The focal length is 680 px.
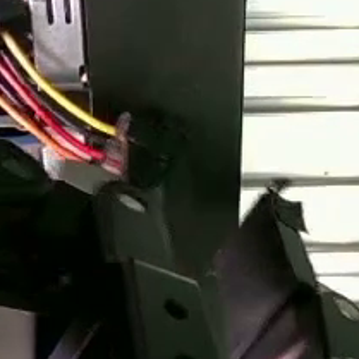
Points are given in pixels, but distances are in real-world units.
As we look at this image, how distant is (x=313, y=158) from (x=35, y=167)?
262 mm

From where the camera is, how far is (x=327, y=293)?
12.4cm

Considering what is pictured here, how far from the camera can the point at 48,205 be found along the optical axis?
0.110 m

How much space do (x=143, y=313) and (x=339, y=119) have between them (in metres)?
0.282

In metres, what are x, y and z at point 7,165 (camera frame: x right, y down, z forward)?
(-0.027, -0.002, 0.108)

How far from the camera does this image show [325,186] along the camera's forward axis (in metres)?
0.364

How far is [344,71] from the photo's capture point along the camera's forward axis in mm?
341

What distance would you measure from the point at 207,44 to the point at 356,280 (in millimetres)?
261

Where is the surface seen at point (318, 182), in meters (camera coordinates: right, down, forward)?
(0.073, 0.003, 0.363)

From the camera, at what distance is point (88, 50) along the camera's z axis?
0.522 ft

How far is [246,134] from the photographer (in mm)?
351

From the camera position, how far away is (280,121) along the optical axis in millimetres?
349

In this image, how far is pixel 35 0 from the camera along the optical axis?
159 millimetres

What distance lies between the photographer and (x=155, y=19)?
157 millimetres

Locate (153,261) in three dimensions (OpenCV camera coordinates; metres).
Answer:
(-0.004, 0.013, 0.102)
